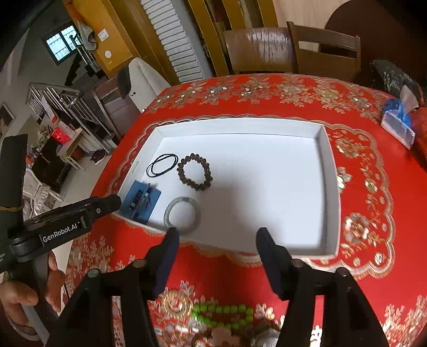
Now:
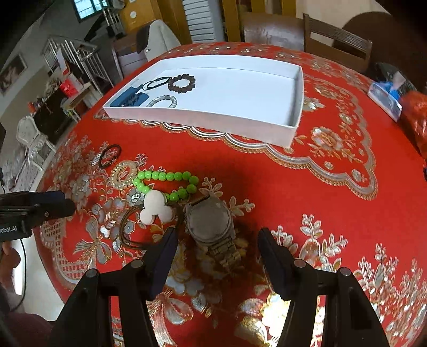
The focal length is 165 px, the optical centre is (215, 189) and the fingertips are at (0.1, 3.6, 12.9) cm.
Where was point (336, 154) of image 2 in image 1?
[363, 245]
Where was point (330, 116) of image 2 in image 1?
[357, 191]
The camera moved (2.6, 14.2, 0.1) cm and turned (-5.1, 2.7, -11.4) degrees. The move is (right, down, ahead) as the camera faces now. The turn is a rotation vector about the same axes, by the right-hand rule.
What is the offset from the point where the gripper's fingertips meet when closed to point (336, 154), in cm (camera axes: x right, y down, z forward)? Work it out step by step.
Match in image 1: (363, 245)
Lens distortion: too large to triangulate
Depth ≈ 16.0 cm
Right of the camera ≈ 14.9 cm
Down from the camera ≈ -4.3 cm
From the fingertips = (right, down, depth) - fingertips = (14.9, -4.3, 16.0) - (0.1, 3.6, 12.9) = (14.8, -7.9, 3.1) cm
If I closed now, would that point be between the fingertips? no
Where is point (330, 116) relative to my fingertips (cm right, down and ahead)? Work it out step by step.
Match in image 1: (357, 191)
Lens distortion: too large to triangulate
Depth ≈ 19.1 cm
Right of the camera ≈ 17.9 cm
Down from the camera ≈ -11.4 cm
From the fingertips = (right, down, depth) - fingertips = (17.9, -11.4, 19.1) - (0.1, 3.6, 12.9) = (17.8, -15.0, 6.2) cm
If I closed now, would that point be between the fingertips? no
